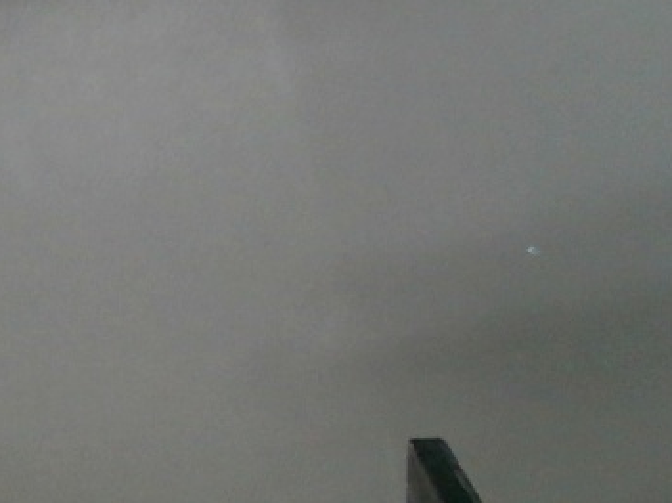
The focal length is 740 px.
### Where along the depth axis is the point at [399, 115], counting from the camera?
Estimated at 53.7 cm.

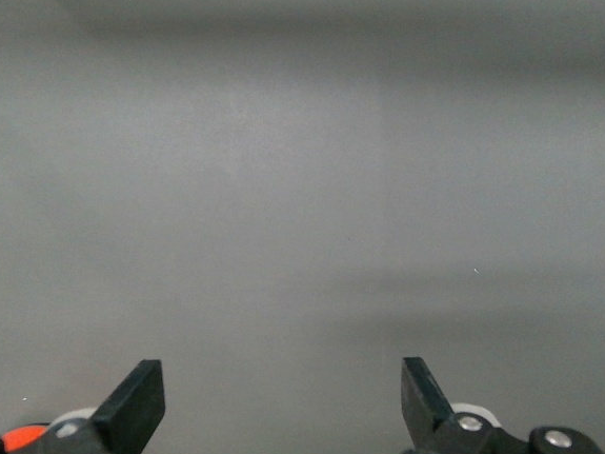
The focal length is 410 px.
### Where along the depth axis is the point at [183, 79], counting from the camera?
Estimated at 58.3 cm.

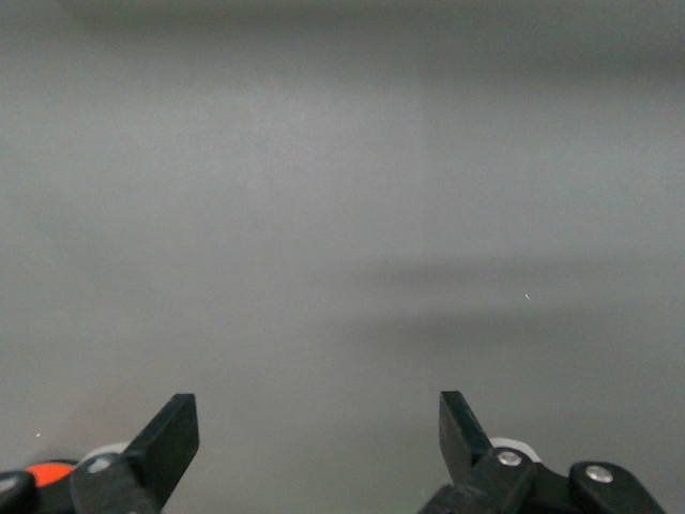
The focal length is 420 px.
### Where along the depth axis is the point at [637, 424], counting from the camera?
Estimated at 57.8 cm.

